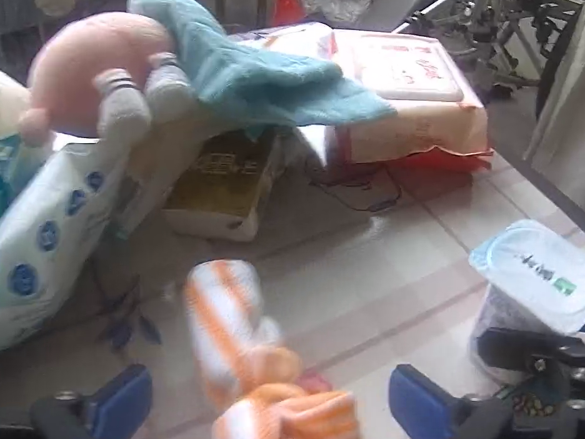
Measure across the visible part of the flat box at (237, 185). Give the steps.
True span ≈ 5.3 cm
Edges: (191, 165), (267, 198)
Span in the image = sqrt((267 - 191)^2 + (198 - 165)^2) = 83 px
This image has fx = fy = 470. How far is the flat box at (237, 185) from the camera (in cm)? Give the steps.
Depth = focal length * true span / span in the image = 470 * 5.3 / 83 = 30.0 cm
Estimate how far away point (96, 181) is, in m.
0.217
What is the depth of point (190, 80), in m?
0.256
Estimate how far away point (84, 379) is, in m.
0.230
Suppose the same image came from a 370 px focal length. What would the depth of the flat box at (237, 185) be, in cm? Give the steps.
Depth = focal length * true span / span in the image = 370 * 5.3 / 83 = 23.6 cm
